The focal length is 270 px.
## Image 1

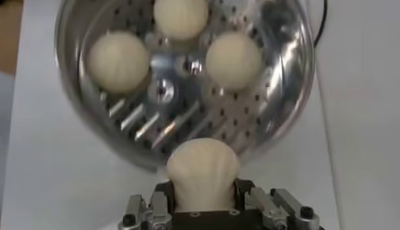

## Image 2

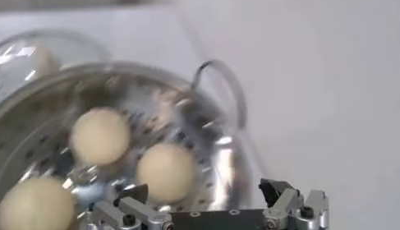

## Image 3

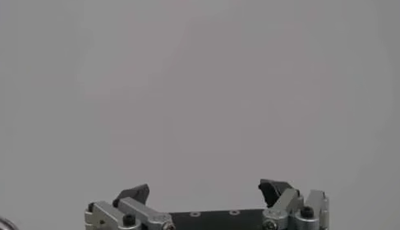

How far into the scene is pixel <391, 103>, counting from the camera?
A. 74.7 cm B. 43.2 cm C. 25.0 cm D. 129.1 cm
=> B.
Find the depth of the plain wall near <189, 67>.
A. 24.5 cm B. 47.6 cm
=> B.
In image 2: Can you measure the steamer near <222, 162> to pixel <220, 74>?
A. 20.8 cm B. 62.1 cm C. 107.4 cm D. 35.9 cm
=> D.
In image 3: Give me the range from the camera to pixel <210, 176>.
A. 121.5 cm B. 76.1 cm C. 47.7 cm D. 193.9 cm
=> C.
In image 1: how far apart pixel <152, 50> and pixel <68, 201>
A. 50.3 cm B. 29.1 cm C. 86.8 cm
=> B.
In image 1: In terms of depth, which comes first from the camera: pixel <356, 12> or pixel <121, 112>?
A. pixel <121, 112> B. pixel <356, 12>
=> A.
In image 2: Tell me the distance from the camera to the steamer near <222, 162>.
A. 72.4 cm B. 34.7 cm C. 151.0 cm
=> B.
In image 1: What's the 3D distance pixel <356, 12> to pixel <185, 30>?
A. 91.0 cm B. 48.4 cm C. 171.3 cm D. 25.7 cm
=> B.
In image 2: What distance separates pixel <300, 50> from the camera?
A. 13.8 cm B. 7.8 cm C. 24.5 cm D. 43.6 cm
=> D.
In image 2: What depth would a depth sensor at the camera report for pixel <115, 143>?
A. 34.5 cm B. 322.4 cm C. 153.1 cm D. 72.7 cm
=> A.
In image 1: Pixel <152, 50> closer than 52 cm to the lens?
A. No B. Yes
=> B.
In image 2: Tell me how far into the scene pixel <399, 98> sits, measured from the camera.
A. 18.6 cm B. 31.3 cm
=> B.
